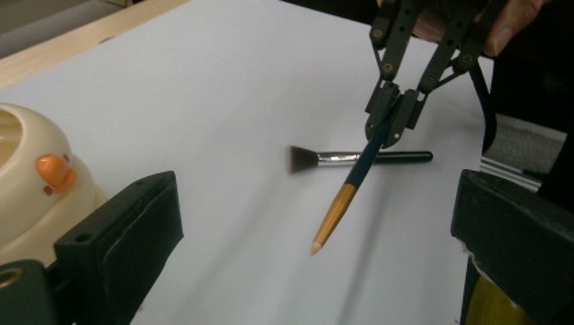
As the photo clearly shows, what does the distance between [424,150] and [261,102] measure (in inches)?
7.29

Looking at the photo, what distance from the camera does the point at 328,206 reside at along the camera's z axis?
25.8 cm

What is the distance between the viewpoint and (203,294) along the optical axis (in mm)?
203

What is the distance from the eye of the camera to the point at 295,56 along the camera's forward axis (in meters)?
0.417

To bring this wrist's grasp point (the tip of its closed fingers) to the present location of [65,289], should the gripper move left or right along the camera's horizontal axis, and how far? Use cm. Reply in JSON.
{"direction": "left", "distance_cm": 5.2}

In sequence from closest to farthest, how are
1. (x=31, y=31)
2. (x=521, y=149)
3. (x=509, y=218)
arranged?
(x=509, y=218) < (x=521, y=149) < (x=31, y=31)

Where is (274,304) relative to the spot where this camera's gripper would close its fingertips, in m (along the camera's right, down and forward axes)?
(-0.019, 0.091, 0.089)

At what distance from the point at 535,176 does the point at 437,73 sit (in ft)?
3.866

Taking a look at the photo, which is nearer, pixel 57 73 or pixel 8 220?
pixel 8 220

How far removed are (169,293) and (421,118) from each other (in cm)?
31.5

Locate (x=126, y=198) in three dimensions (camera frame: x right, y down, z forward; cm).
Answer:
(-4.1, 0.9, 7.4)

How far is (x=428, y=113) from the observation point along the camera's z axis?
0.354 metres

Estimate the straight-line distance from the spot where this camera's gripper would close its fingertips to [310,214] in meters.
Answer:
0.143

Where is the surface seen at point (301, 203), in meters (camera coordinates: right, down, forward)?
(0.012, 0.036, 0.258)

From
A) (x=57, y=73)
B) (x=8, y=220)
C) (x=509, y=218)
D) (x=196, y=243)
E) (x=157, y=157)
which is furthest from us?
(x=57, y=73)

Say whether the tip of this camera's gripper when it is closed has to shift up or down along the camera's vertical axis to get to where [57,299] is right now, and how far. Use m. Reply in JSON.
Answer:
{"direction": "down", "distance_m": 0.017}

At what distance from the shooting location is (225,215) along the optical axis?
24.5cm

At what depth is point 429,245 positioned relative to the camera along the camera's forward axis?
239 millimetres

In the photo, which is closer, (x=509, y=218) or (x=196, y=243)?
(x=509, y=218)

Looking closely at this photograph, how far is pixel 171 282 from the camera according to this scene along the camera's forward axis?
0.207 metres

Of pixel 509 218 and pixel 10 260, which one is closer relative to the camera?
pixel 509 218

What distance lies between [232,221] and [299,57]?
0.890 ft

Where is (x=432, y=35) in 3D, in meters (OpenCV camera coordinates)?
(0.097, -0.084, 0.194)

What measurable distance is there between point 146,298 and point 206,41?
0.355 m

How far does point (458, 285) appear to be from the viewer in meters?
0.219

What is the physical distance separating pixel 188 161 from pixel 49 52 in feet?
1.059

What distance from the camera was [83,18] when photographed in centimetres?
154.9
